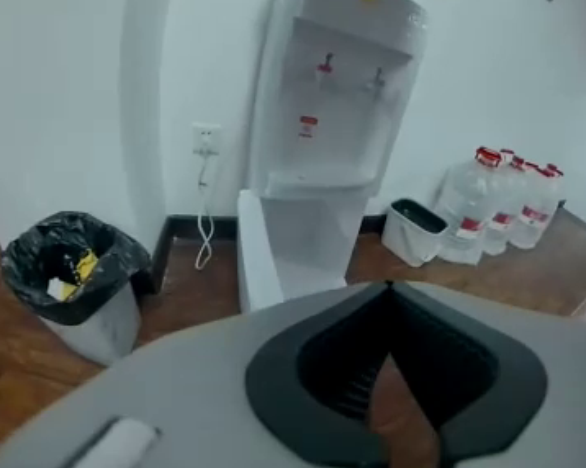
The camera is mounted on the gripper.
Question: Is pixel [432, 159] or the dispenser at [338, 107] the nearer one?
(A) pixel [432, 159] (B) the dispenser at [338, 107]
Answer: B

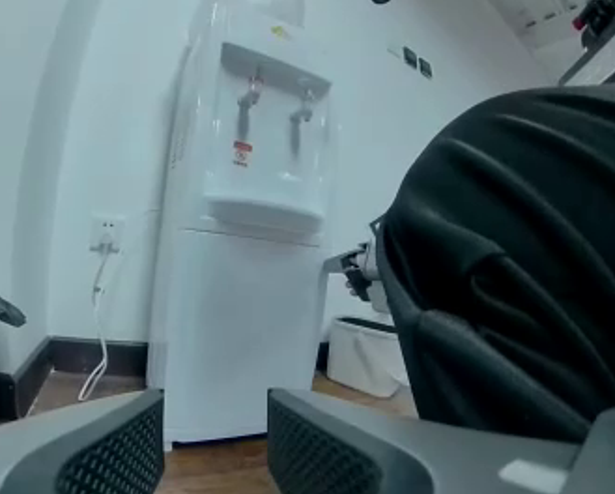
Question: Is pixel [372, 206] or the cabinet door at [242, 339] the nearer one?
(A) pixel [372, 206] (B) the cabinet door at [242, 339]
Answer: B

